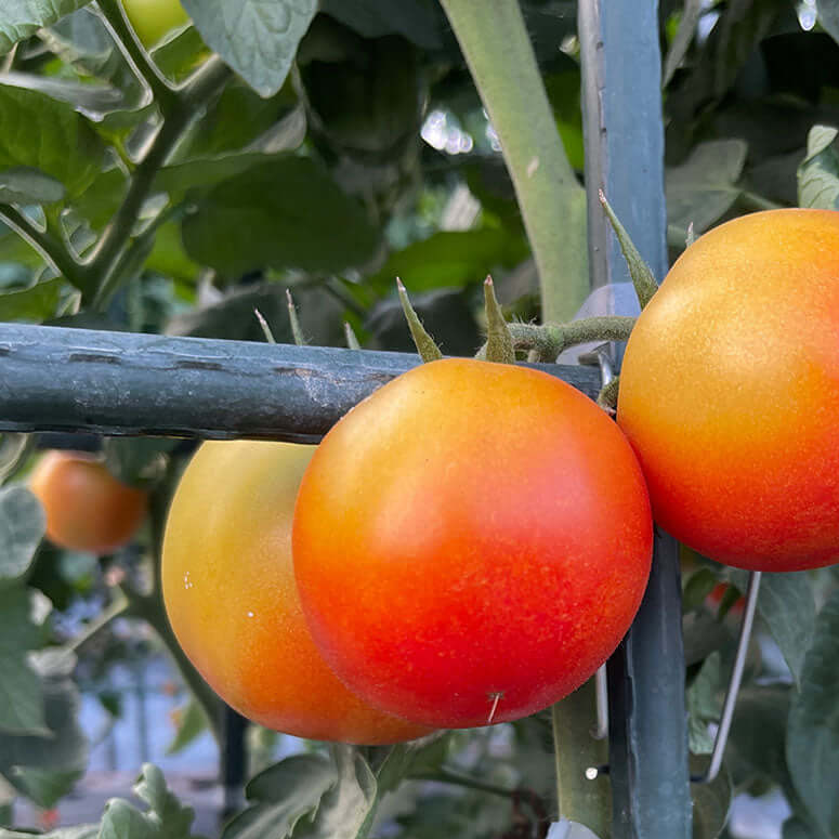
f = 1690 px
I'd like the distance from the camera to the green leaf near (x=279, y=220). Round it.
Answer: I'd estimate 0.52 m.
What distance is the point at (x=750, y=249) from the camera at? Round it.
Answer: It's about 0.32 m away.
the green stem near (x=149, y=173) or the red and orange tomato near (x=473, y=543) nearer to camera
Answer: the red and orange tomato
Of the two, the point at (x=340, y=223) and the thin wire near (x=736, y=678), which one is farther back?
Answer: The point at (x=340, y=223) is the more distant one.
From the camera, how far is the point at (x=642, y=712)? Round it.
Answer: That's 0.36 m.
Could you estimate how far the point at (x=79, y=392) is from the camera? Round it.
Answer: Somewhere near 0.31 m.
